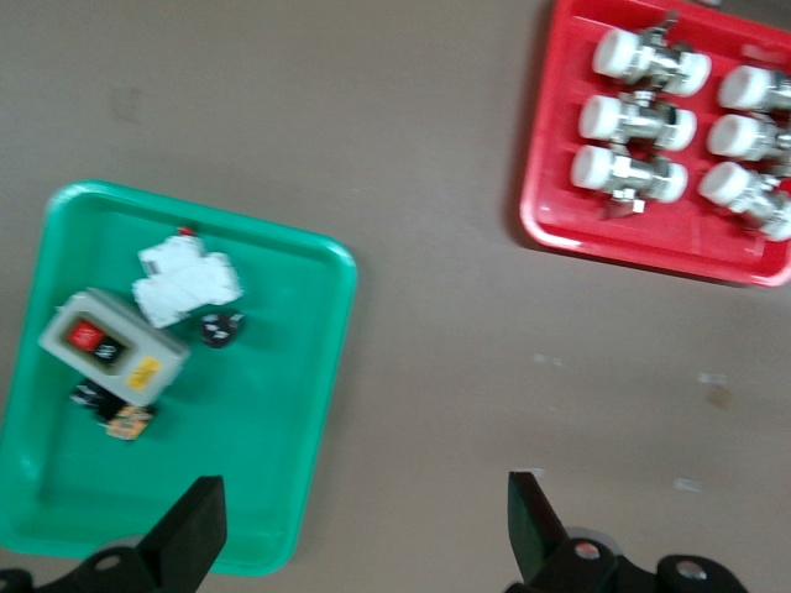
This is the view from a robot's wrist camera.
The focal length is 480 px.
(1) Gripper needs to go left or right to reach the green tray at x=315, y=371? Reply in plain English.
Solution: From what I can see, left.
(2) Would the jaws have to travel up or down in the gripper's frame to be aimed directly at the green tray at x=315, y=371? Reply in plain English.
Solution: Go down.
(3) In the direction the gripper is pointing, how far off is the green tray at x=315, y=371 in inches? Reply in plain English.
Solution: About 11.6in, forward only.
